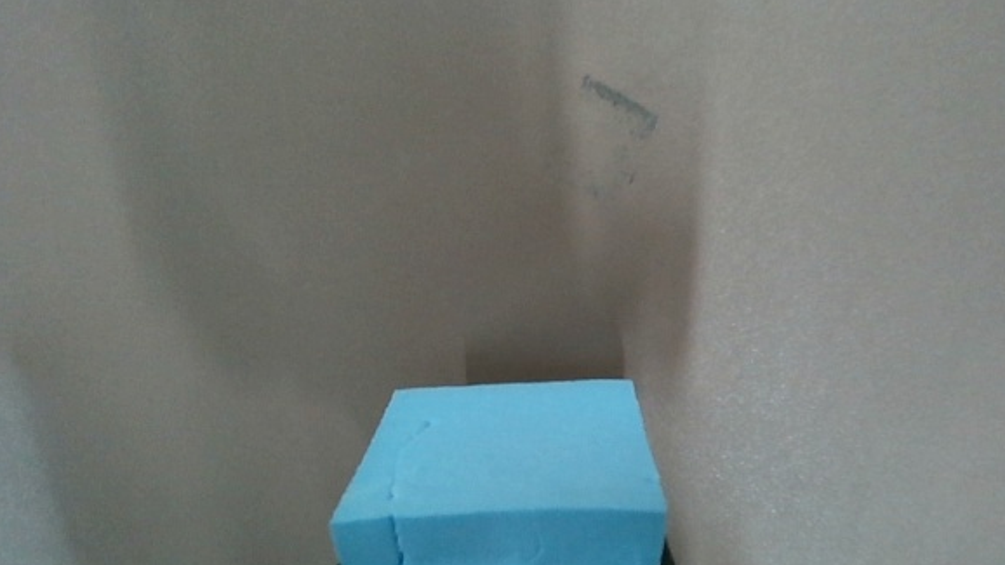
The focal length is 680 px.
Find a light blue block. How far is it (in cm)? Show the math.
Pixel: (501, 513)
Opposite edges: (341, 560), (659, 560)
Span in pixels = 659 - 341 = 318 px
Real span ≈ 5.6 cm
Depth = focal length * real span / span in pixels = 680 * 5.6 / 318 = 12.0 cm
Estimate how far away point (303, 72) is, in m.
0.16
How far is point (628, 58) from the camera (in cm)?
15.4
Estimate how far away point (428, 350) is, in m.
0.18
